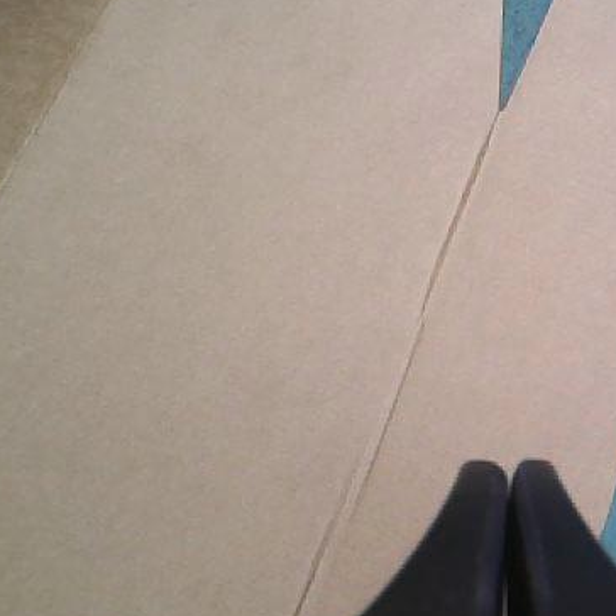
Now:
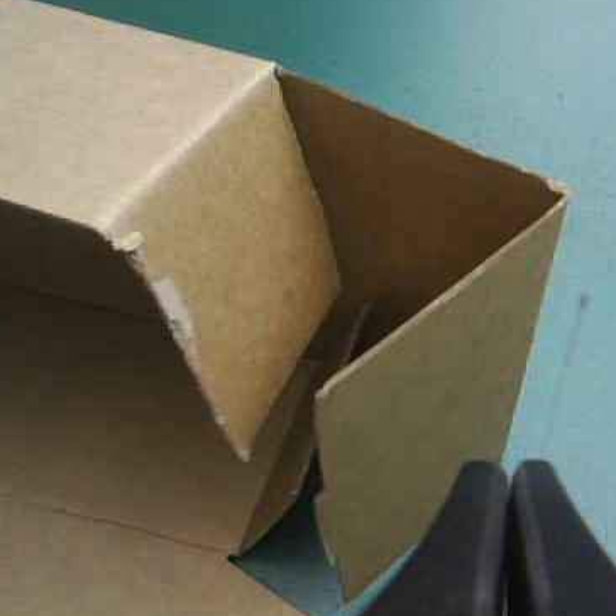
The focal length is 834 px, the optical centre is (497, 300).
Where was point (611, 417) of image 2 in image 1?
out of view
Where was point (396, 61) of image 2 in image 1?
out of view
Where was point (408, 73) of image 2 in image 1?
out of view
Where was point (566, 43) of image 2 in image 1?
out of view
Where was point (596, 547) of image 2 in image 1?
on the gripper
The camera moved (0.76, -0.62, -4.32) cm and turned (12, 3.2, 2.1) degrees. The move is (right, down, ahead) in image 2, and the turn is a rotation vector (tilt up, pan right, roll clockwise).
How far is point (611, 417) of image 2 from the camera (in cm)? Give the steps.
In image 1: out of view, so can't triangulate
Depth by eye ~ 41.4 cm
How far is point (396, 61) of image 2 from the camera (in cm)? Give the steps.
In image 1: out of view, so can't triangulate
Depth by eye ~ 51.8 cm
